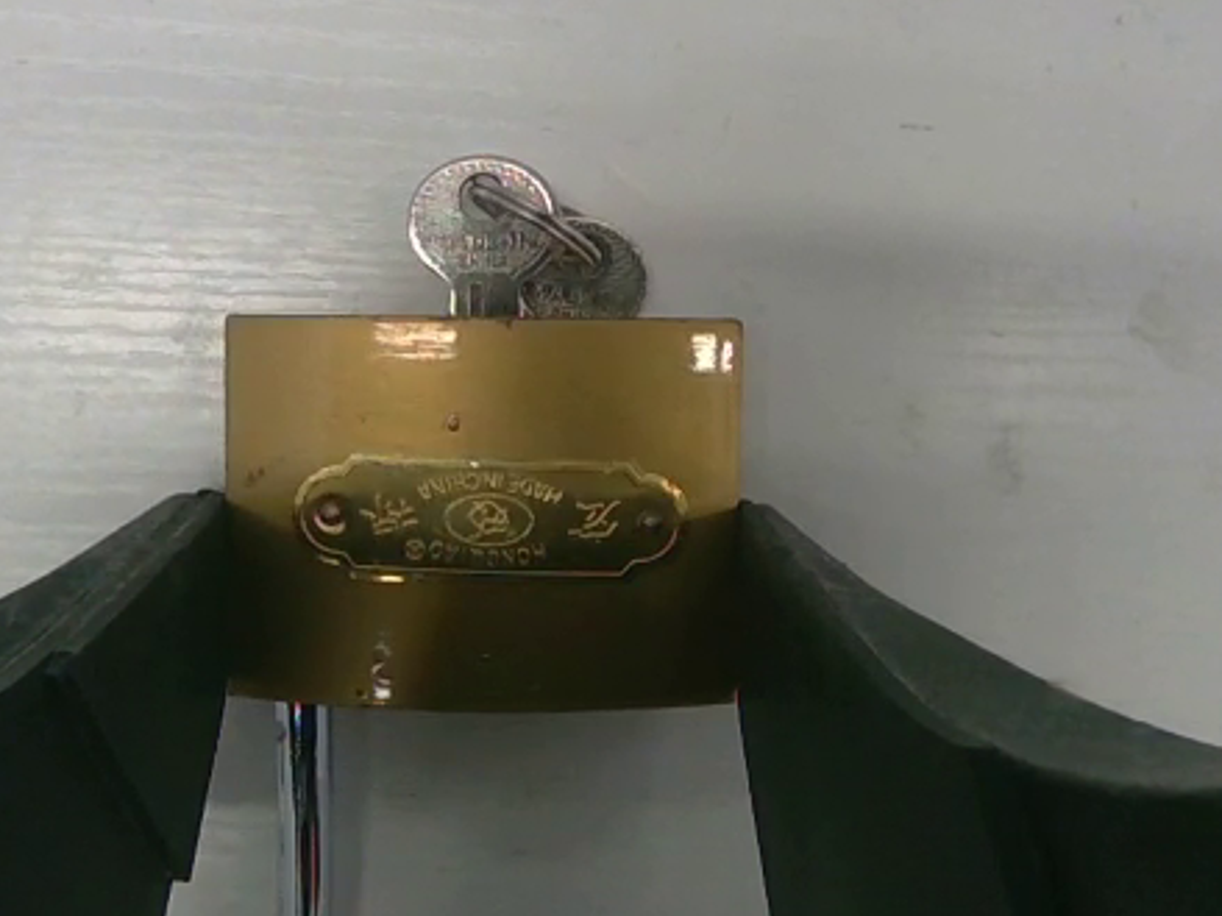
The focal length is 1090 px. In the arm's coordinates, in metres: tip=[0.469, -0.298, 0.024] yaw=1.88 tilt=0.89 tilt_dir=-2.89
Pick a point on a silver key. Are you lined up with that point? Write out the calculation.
Silver key: at (485, 254)
Where the gripper would land if lowered vertically: (485, 516)
Gap right in the picture ≈ 0.000 m
Gap up in the picture ≈ 0.036 m
Picture right, in the arm's axes = (cos(yaw), sin(yaw)) = (cos(1.88), sin(1.88)) = (-0.304, 0.953)
Picture up, in the arm's axes = (-sin(yaw), cos(yaw)) = (-0.953, -0.304)
Move = gap right × picture right + gap up × picture up = 0.000 × (-0.304, 0.953) + 0.036 × (-0.953, -0.304) = (-0.034, -0.011) m
Target = tip + move = (0.469, -0.298) + (-0.034, -0.011) = (0.435, -0.309) m
Length of the move = √((-0.034)² + (-0.011)²) = 0.036 m
Lined up (within 0.02 m)? 0.036 ≥ 0.02, so no
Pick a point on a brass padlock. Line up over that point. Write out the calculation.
Brass padlock: at (485, 505)
Where the gripper would land if lowered vertically: (485, 516)
Gap right in the picture ≈ 0.000 m
Gap up in the picture ≈ 0.003 m
Picture right, in the arm's axes = (cos(yaw), sin(yaw)) = (cos(1.88), sin(1.88)) = (-0.304, 0.953)
Picture up, in the arm's axes = (-sin(yaw), cos(yaw)) = (-0.953, -0.304)
Move = gap right × picture right + gap up × picture up = 0.000 × (-0.304, 0.953) + 0.003 × (-0.953, -0.304) = (-0.003, -0.001) m
Target = tip + move = (0.469, -0.298) + (-0.003, -0.001) = (0.466, -0.299) m
Length of the move = √((-0.003)² + (-0.001)²) = 0.003 m
Lined up to begin with (within 0.02 m)? 0.003 < 0.02, so yes
